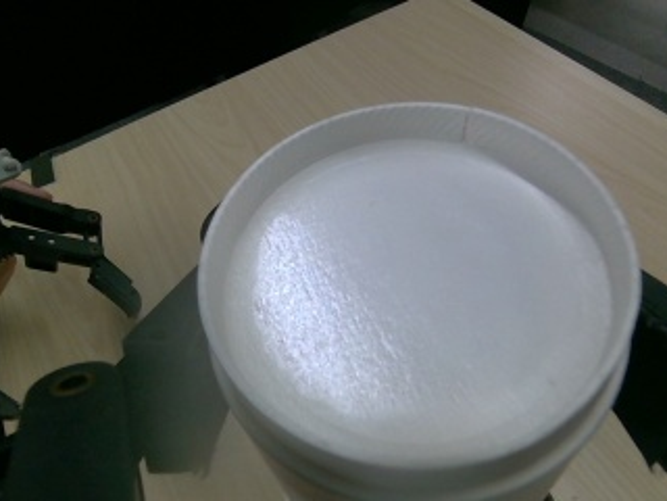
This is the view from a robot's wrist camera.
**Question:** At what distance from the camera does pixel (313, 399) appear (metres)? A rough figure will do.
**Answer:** 0.06m, roughly.

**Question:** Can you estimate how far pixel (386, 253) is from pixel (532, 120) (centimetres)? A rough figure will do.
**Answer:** Just about 42cm.

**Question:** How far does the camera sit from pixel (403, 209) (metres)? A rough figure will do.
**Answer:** It's roughly 0.08m from the lens.

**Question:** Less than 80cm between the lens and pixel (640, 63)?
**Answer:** No

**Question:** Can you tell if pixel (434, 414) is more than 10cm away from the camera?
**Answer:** No

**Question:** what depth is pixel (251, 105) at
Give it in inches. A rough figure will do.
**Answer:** Looks like 19in.

